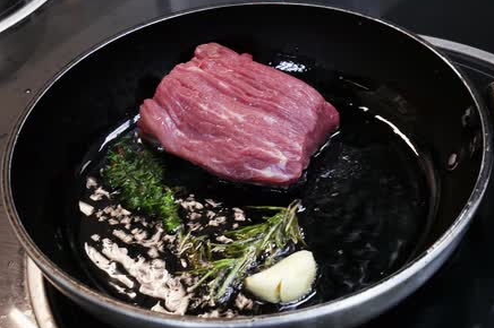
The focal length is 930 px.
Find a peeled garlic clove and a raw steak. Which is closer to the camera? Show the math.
Peeled garlic clove: at (284, 278), depth ≈ 46.2 cm
Raw steak: at (238, 118), depth ≈ 53.8 cm
Compare the depths: 46.2 < 53.8
Closer: peeled garlic clove
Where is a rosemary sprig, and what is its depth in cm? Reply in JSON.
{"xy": [241, 250], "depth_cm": 48.2}
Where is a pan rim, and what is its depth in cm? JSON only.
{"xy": [256, 320], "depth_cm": 39.8}
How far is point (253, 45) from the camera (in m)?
0.594
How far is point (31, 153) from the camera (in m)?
0.510
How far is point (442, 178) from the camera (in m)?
0.524
